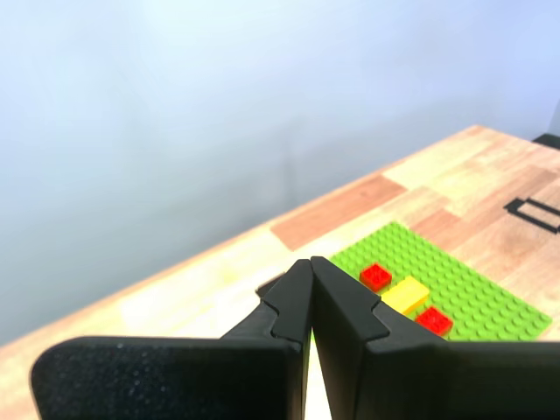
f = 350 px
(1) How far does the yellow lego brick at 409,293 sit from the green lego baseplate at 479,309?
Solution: Roughly 9.1 centimeters in a straight line.
